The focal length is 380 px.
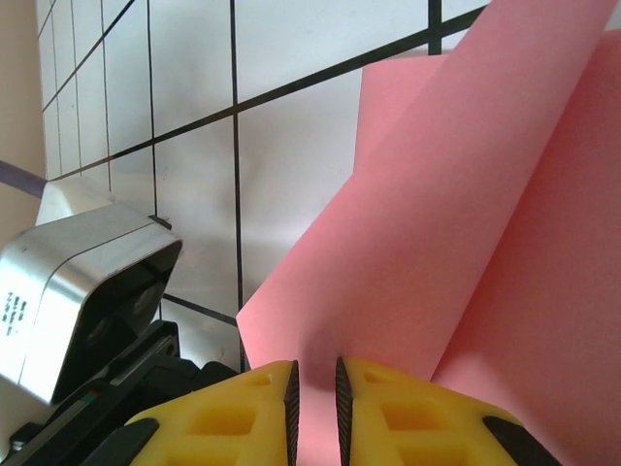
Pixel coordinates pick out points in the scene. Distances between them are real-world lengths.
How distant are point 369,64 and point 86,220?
93 millimetres

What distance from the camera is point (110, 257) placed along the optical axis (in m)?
0.09

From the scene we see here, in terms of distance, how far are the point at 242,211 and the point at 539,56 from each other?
0.423ft

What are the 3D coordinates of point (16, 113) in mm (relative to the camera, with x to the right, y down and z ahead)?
(-422, -178, 546)

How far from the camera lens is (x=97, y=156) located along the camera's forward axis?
0.35 m

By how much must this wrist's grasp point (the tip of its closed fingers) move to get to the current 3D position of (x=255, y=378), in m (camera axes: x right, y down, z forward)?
(-0.013, -0.006, -0.015)

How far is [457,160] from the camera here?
0.08 meters

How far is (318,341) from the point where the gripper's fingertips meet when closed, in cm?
0.9

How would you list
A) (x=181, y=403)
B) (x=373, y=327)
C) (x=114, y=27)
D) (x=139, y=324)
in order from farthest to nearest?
1. (x=114, y=27)
2. (x=139, y=324)
3. (x=373, y=327)
4. (x=181, y=403)

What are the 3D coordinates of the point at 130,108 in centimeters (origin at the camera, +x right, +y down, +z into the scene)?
(-13.0, -9.3, 27.5)

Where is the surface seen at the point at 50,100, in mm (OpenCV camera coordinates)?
(-334, -176, 489)

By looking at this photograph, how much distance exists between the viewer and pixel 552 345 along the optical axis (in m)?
0.08

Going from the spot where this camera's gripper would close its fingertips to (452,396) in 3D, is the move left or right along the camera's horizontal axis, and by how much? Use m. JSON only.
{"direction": "right", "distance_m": 0.024}

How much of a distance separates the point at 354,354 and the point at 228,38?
0.505 ft

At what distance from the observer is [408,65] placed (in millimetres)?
107

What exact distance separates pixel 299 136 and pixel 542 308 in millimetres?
98

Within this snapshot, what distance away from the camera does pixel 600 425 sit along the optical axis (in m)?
0.08

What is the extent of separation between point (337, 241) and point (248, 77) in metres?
0.11

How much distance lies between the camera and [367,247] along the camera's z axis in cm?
8.6

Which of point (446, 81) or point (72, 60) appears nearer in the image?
point (446, 81)

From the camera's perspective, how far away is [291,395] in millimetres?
78

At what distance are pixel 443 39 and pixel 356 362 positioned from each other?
0.279ft

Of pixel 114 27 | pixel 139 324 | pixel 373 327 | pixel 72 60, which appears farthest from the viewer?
pixel 72 60

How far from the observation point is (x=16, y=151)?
1.795ft

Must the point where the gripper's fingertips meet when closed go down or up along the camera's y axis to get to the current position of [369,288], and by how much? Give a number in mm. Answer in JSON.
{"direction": "up", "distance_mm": 23}

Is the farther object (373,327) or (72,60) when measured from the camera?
(72,60)
